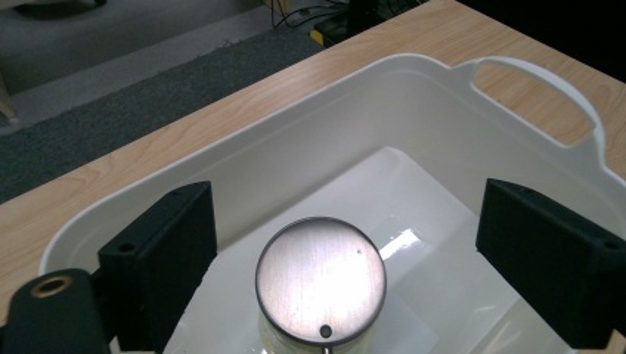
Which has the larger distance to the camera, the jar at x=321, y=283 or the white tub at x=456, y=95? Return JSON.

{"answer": "white tub"}

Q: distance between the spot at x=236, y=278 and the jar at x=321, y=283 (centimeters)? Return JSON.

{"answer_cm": 12.8}

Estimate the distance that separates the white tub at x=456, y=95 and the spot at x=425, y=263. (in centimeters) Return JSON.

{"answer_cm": 12.3}

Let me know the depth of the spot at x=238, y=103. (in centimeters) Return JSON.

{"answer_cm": 33.6}

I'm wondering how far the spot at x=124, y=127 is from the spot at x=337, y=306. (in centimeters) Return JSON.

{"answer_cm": 128.5}

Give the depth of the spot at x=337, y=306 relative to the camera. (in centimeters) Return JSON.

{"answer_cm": 11.7}

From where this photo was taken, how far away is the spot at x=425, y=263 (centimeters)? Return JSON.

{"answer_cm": 23.7}

